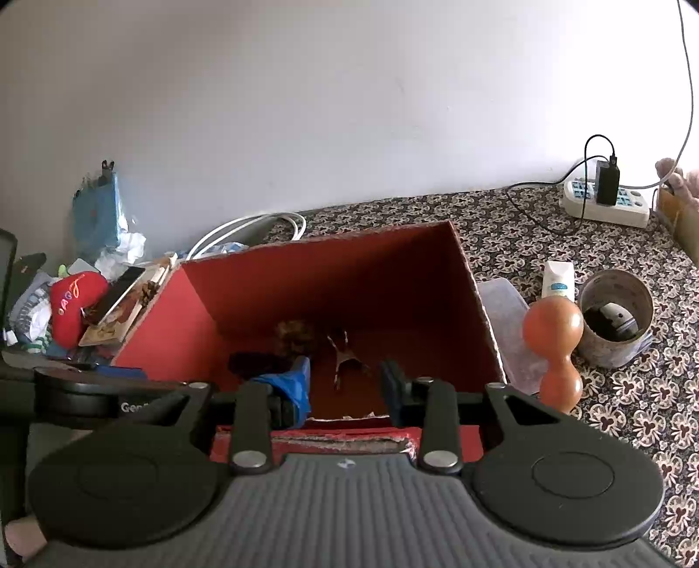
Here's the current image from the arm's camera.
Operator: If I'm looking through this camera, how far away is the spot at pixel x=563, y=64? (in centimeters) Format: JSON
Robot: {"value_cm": 38.3}
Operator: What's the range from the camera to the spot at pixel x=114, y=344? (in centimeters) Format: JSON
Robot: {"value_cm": 44.6}
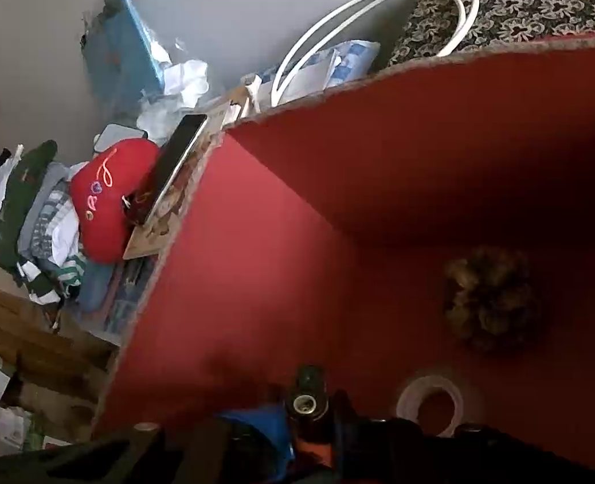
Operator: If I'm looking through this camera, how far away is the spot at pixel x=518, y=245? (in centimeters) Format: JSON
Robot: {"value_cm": 19.9}
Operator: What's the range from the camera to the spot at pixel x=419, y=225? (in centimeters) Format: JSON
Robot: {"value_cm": 22.5}
